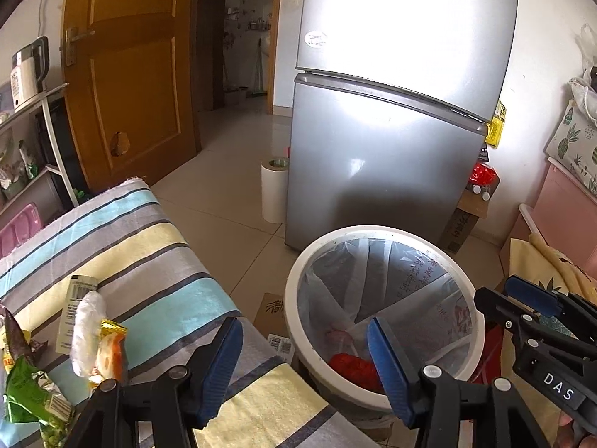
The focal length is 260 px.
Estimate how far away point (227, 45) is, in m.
2.139
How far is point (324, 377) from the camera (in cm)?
20.3
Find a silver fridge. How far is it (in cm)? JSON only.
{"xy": [405, 49], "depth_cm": 37.8}
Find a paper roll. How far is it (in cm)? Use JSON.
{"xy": [274, 169], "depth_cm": 89.0}
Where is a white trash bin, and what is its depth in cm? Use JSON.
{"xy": [354, 274], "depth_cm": 38.7}
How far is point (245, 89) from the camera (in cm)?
264.6
